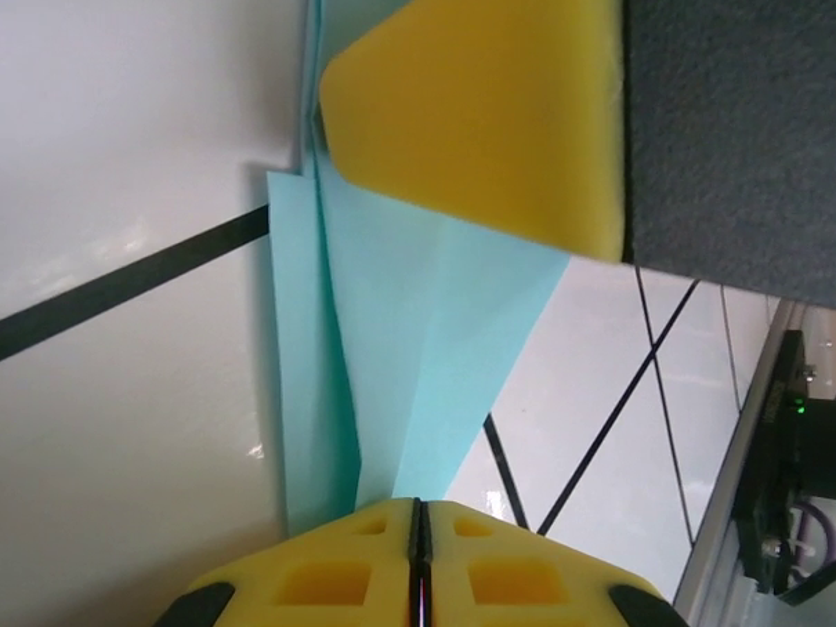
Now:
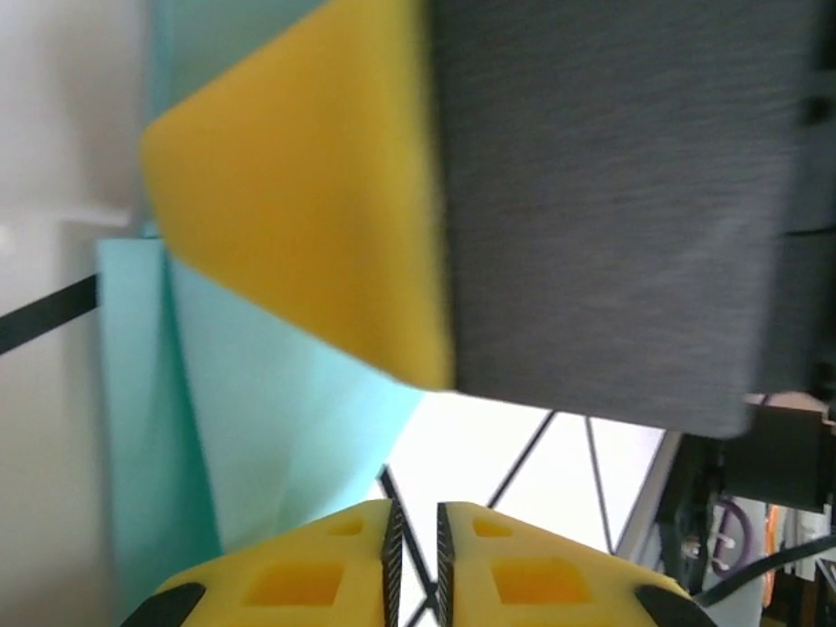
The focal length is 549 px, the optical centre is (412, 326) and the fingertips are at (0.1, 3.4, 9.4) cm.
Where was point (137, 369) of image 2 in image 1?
[299, 299]
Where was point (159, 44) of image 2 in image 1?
[317, 10]
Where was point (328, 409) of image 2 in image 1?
[445, 352]
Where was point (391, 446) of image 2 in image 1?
[496, 394]
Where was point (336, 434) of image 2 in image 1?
[451, 376]
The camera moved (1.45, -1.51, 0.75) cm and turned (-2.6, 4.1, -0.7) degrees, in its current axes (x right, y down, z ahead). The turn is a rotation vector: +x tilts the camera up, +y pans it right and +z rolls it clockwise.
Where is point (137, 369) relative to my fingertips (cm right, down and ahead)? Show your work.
In image 1: (299, 299)
Lens distortion: small
Corrected for the turn = (299, 299) rotated by (2.6, -4.1, 0.7) degrees = (257, 272)
Disparity in x = 257 - 137 = 120 px
Pixels from centre = 257 - 412 = -155 px
Depth = (focal length * move right - pixels from centre * move ahead) / disparity = (549 * 1.45 - (-155) * 0.75) / 120 = (796.05 - (-116.25)) / 120 = 912.3 / 120 = 7.6 cm
Right of the camera = (x - centre x) * depth / focal length = (137 - 412) * 7.6 / 549 = -3.8 cm
Down from the camera = (y - centre y) * depth / focal length = (369 - 326) * 7.6 / 549 = 0.6 cm
Offset = (right, down, depth) - fingertips = (-3.8, 0.6, 7.6) - (0.1, 3.4, 9.4) = (-3.9, -2.8, -1.8) cm
Would closing now pinch that exact spot? no
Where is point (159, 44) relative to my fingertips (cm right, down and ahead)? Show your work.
In image 1: (317, 10)
Lens distortion: small
Corrected for the turn = (317, 10) rotated by (2.6, -4.1, 0.7) degrees = (277, -31)
Disparity in x = 277 - 159 = 118 px
Pixels from centre = 277 - 412 = -135 px
Depth = (focal length * move right - pixels from centre * move ahead) / disparity = (549 * 1.45 - (-135) * 0.75) / 118 = (796.05 - (-101.25)) / 118 = 897.3 / 118 = 7.6 cm
Right of the camera = (x - centre x) * depth / focal length = (159 - 412) * 7.6 / 549 = -3.5 cm
Down from the camera = (y - centre y) * depth / focal length = (44 - 326) * 7.6 / 549 = -3.9 cm
Offset = (right, down, depth) - fingertips = (-3.5, -3.9, 7.6) - (0.1, 3.4, 9.4) = (-3.6, -7.3, -1.8) cm
Would closing now pinch that exact spot? no
